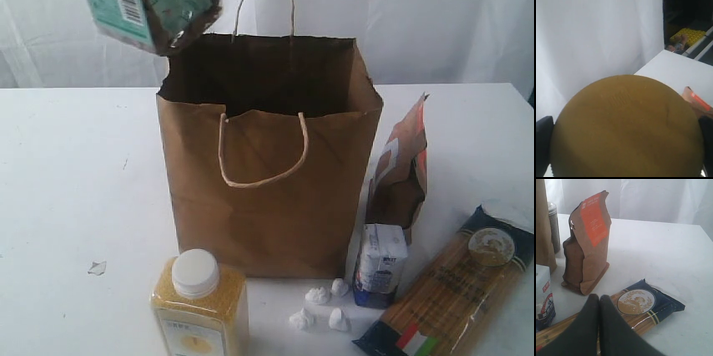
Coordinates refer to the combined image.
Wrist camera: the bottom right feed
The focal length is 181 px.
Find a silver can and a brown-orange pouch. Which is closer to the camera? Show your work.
Silver can: pixel (554, 227), depth ≈ 46.9 cm
Brown-orange pouch: pixel (587, 241), depth ≈ 31.9 cm
Comparison: 31.9 < 46.9
Closer: brown-orange pouch
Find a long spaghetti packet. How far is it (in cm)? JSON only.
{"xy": [644, 305], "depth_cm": 31.0}
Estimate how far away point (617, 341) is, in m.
0.068
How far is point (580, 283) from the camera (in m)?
0.360
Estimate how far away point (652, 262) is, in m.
0.471
